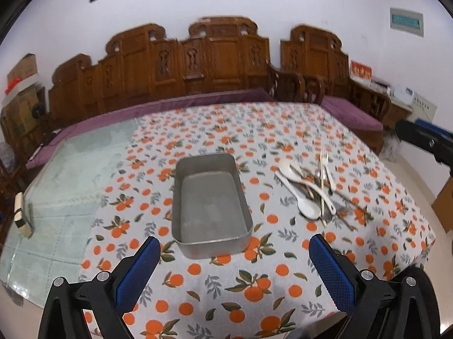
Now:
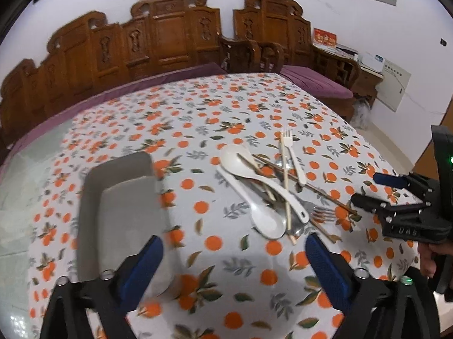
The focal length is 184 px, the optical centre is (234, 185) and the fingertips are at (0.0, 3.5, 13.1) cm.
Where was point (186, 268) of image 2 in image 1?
[252, 232]
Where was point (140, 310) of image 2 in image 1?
[212, 259]
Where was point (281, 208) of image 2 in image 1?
[318, 202]
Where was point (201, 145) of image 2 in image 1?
[262, 156]
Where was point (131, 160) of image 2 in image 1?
[215, 158]
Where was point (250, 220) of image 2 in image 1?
[297, 208]
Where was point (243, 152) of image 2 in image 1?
[294, 164]
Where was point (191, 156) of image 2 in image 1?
[256, 163]
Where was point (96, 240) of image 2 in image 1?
[179, 210]
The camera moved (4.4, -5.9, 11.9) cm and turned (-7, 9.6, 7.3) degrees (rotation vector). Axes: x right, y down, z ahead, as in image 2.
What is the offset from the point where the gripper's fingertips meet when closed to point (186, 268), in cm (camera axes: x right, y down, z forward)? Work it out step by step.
Same point in image 1: (252, 232)
Lens distortion: too large to triangulate
Depth ~ 20.1 cm
Right of the camera ~ -5.9 cm
Down from the camera ~ 10.0 cm
Offset = (right, down, depth) - fingertips = (-5.9, 10.0, 20.1) - (0.0, 3.5, 13.1) = (-5.9, 6.5, 7.0) cm
Between the fingers? no
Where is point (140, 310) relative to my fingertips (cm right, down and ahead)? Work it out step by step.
Same point in image 1: (212, 259)
Lens distortion: too large to triangulate
Depth ~ 15.9 cm
Right of the camera ~ -11.2 cm
Down from the camera ~ 14.9 cm
Offset = (right, down, depth) - fingertips = (-11.2, 14.9, 15.9) - (0.0, 3.5, 13.1) = (-11.2, 11.4, 2.8) cm
Between the fingers? no
